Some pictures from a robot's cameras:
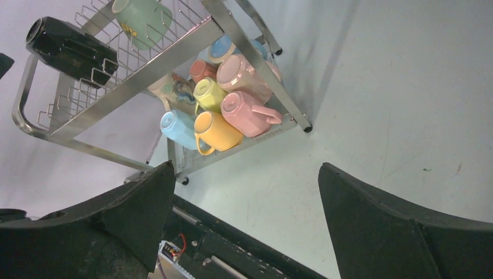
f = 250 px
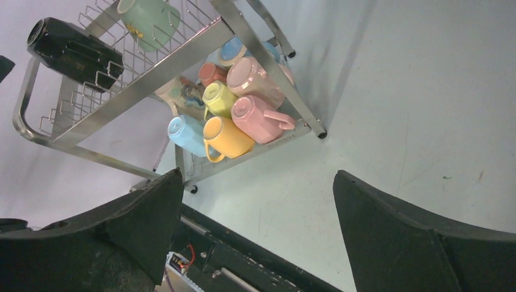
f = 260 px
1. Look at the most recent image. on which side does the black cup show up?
left
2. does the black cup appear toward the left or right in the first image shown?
left
